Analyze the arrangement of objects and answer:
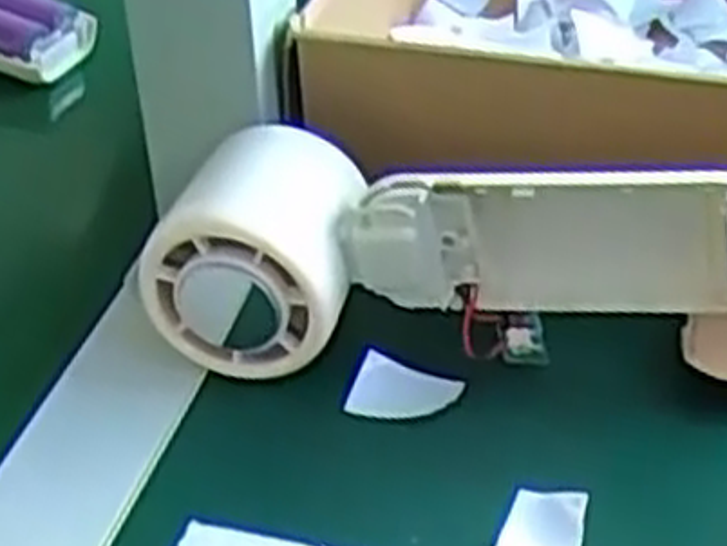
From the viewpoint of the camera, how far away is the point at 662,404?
1.258 feet

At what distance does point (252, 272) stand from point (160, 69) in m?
0.08

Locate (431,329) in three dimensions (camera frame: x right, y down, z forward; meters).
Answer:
(0.020, 0.016, 0.396)

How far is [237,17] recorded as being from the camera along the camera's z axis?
15.73 inches

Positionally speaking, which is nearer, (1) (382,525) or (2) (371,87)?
(1) (382,525)

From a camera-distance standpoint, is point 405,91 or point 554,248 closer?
point 554,248

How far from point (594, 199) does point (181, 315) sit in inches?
4.77

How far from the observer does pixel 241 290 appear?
380 millimetres

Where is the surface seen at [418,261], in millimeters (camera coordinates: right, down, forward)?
(15, -3, 385)

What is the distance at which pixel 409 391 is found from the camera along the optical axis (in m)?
0.40

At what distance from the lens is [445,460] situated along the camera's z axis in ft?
1.26

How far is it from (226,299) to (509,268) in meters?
0.08

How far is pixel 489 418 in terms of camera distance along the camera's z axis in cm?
38.9

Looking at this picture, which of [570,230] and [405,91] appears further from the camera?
[405,91]

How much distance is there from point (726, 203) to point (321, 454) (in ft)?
0.43

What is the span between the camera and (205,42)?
0.41 m

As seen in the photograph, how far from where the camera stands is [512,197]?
368 mm

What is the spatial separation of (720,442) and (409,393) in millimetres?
89

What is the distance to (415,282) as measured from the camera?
0.39m

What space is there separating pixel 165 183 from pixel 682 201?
6.68 inches

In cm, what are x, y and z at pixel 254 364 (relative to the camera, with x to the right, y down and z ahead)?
(-3.1, 2.6, 39.5)
